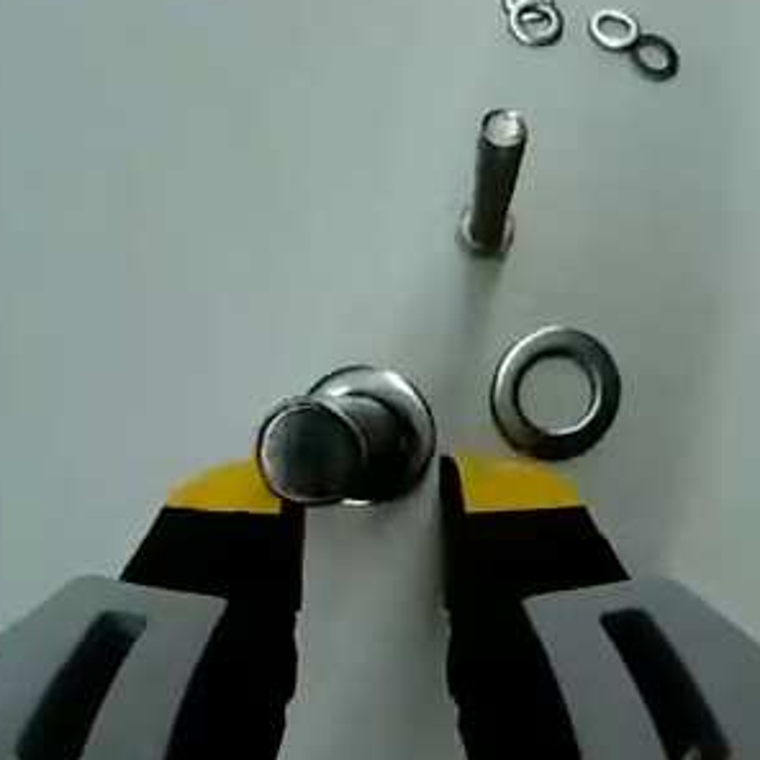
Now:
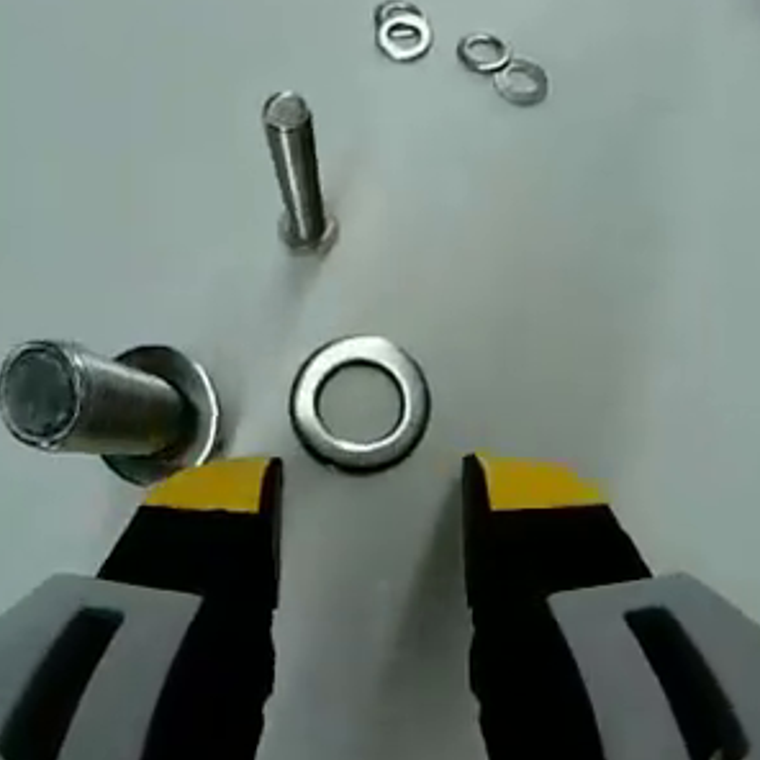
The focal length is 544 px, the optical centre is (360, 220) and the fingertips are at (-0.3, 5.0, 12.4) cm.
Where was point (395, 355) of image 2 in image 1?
[585, 343]
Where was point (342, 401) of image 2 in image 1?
[538, 392]
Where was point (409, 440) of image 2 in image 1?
[601, 423]
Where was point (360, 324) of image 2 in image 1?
[549, 317]
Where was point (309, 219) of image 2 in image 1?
[497, 223]
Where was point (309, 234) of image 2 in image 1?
[495, 239]
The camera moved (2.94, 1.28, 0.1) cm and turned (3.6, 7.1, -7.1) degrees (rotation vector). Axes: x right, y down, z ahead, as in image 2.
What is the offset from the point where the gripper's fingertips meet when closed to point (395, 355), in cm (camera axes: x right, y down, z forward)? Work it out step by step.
In image 1: (585, 343)
Lens distortion: too large to triangulate
Estimated depth ≈ 14.0 cm
Right of the camera = (x - centre x) · depth / focal length = (395 - 360) · 14.0 / 544 = 0.9 cm
Down from the camera = (y - centre y) · depth / focal length = (355 - 220) · 14.0 / 544 = 3.5 cm
From the fingertips = (right, down, depth) - fingertips = (0.9, 3.5, 14.0) - (-0.3, 5.0, 12.4) = (1.2, -1.5, 1.6) cm
Between the fingers? no
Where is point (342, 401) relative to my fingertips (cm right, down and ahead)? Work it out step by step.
In image 1: (538, 392)
Lens distortion: too large to triangulate
Estimated depth ≈ 13.6 cm
Right of the camera ≈ -0.5 cm
Down from the camera ≈ 4.7 cm
From the fingertips = (right, down, depth) - fingertips = (-0.5, 4.7, 13.6) - (-0.3, 5.0, 12.4) = (-0.2, -0.3, 1.2) cm
Between the fingers? maybe
